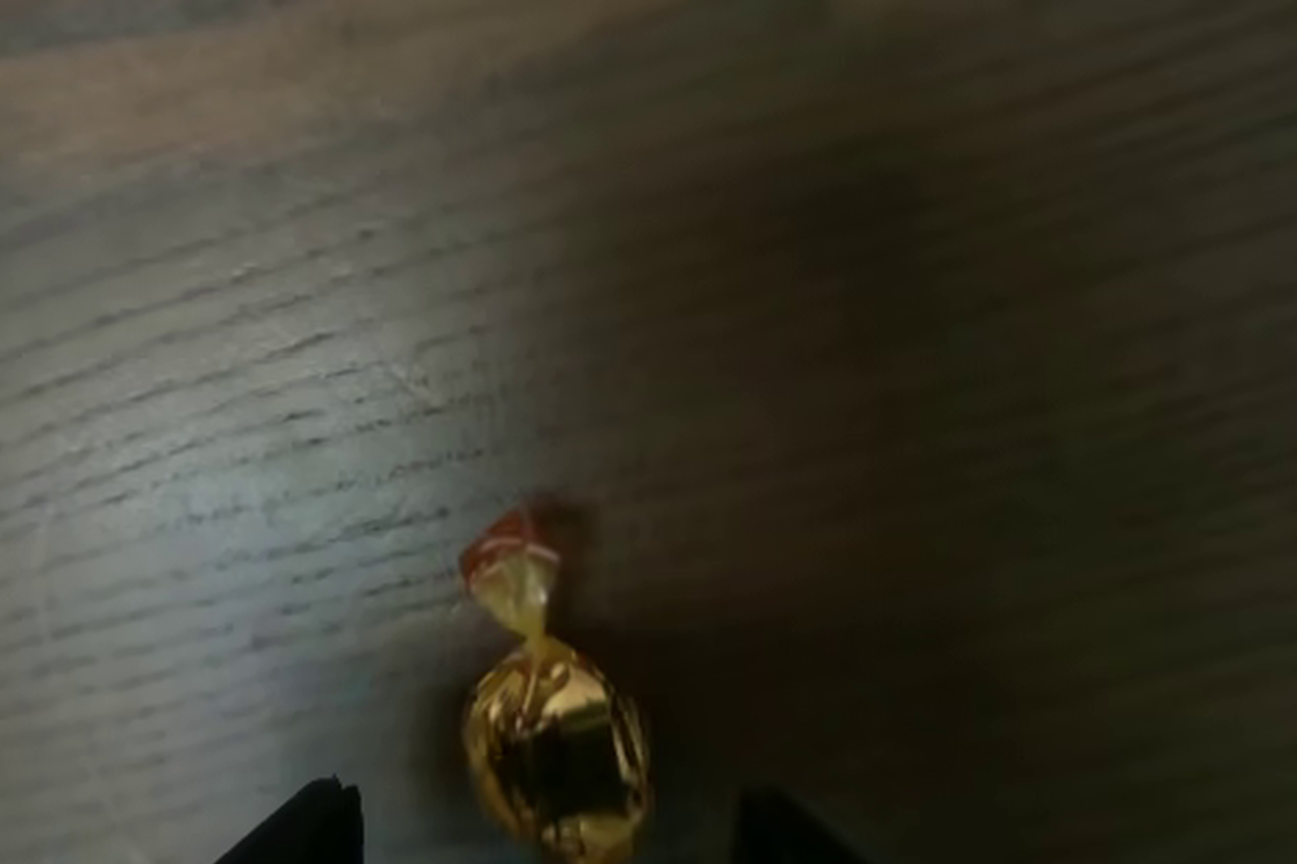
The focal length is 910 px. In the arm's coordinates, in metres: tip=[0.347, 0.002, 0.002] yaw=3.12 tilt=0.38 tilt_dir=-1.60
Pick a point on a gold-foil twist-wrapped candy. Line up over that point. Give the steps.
Gold-foil twist-wrapped candy: at (551, 748)
Going straight down, the gripper lands at: (561, 788)
Error right in the image ≈ -0.001 m
Error up in the image ≈ 0.005 m
Image right, in the arm's axes = (cos(yaw), sin(yaw)) = (cos(3.12), sin(3.12)) = (-1.000, 0.022)
Image up, in the arm's axes = (-sin(yaw), cos(yaw)) = (-0.022, -1.000)
Move = error right * image right + error up * image up = -0.001 * (-1.000, 0.022) + 0.005 * (-0.022, -1.000) = (0.001, -0.005) m
Target = tip + move = (0.347, 0.002) + (0.001, -0.005) = (0.348, -0.003) m
Length of the move = sqrt(0.001^2 + (-0.005)^2) = 0.005 m
Lined up already (within 0.02 m)? 0.005 < 0.02, so yes
